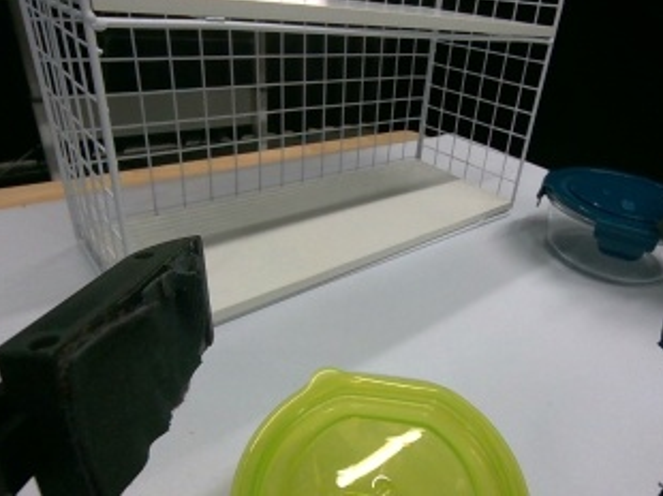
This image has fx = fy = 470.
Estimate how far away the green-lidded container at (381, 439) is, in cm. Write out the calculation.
Real size ≈ 9.9 cm
Opposite edges: (255, 431), (499, 431)
Size in the image = 499 - 255 = 244 px
Distance from the camera = focal length · real size / size in the image = 470 · 9.9 / 244 = 19.1 cm
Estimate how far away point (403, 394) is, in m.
0.205
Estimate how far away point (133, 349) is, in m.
0.066
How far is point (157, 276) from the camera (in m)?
0.073
